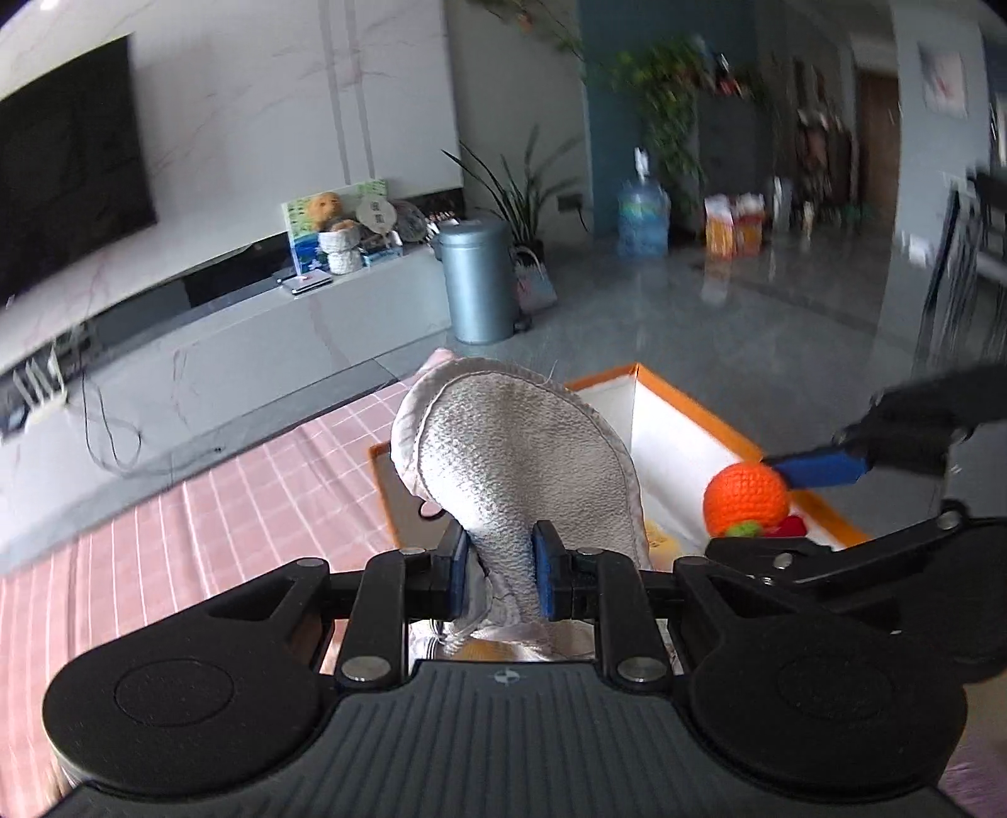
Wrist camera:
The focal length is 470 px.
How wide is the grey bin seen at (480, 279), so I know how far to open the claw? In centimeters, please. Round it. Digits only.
23
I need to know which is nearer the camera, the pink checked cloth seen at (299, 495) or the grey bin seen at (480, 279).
pink checked cloth
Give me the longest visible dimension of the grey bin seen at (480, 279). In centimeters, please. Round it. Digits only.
42
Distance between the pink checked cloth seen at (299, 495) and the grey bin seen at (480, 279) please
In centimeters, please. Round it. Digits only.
118
